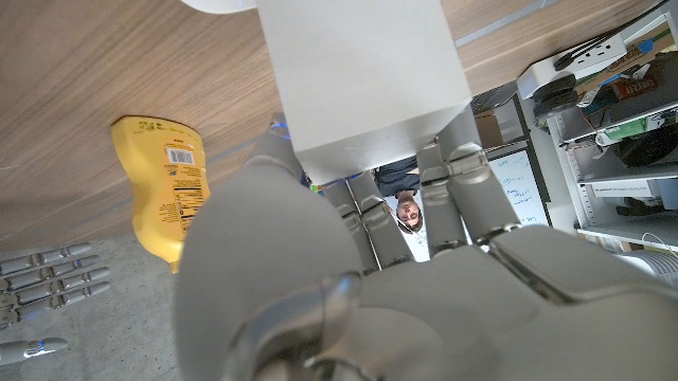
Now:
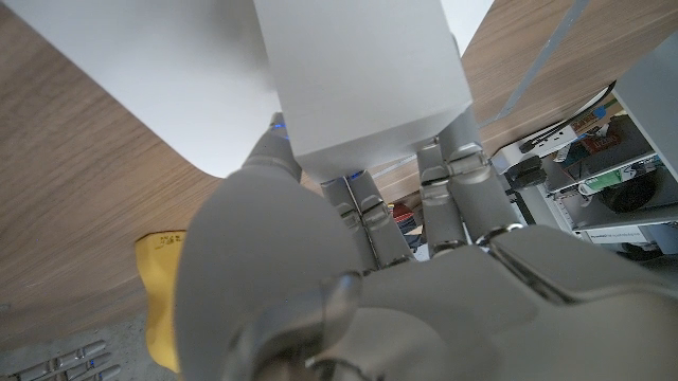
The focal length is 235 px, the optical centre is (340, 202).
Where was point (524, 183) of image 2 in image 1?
[550, 107]
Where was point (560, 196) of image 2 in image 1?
[574, 146]
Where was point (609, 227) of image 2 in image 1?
[616, 180]
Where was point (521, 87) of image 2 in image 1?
out of view
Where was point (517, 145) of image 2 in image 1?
[552, 61]
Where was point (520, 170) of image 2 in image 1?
[549, 92]
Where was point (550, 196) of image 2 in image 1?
[563, 145]
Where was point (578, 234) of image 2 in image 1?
[583, 187]
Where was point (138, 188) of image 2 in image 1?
[89, 28]
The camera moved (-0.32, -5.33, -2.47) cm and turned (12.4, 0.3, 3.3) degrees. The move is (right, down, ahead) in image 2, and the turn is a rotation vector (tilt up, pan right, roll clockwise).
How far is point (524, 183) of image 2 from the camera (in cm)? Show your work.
In image 1: (550, 107)
Lens distortion: small, but non-square pixels can throw off triangulation
Depth: about 51.1 cm
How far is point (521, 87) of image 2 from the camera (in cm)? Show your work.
In image 1: out of view, so can't triangulate
Depth: about 29.8 cm
